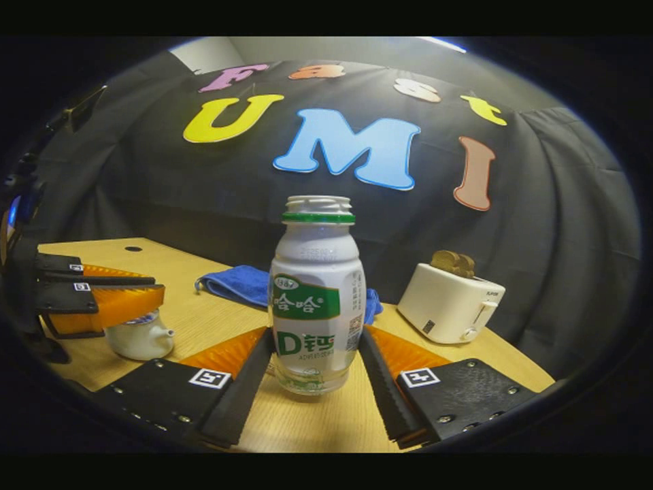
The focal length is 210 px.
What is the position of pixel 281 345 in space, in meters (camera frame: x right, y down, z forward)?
(-0.026, 0.071, 0.112)

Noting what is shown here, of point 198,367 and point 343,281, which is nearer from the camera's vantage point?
point 198,367

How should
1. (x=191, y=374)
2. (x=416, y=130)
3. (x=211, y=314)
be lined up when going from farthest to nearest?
(x=416, y=130) > (x=211, y=314) > (x=191, y=374)

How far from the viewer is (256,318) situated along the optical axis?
0.945ft

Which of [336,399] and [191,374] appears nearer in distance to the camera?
[191,374]

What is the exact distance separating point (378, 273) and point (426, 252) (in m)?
0.152

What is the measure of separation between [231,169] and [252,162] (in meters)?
0.069

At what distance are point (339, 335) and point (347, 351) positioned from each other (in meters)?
0.022

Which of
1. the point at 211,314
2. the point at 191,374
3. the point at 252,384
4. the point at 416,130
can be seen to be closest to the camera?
the point at 191,374

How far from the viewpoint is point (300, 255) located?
0.338 ft

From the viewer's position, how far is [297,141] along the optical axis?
49.4cm

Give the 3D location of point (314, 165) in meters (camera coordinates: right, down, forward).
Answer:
(-0.025, -0.239, 0.501)

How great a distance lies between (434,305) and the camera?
33.7 cm

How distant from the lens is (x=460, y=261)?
0.387m

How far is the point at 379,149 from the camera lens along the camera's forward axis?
48.2cm

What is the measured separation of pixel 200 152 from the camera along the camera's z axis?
0.510m

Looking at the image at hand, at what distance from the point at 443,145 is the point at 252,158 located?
1.904ft

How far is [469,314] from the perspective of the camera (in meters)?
0.284

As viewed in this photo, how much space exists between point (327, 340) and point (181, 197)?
695 millimetres

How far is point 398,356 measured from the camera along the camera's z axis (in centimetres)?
9.2

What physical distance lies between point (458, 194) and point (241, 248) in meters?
0.655

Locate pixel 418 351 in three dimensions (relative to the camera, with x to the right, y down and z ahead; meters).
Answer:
(0.057, 0.068, 0.095)
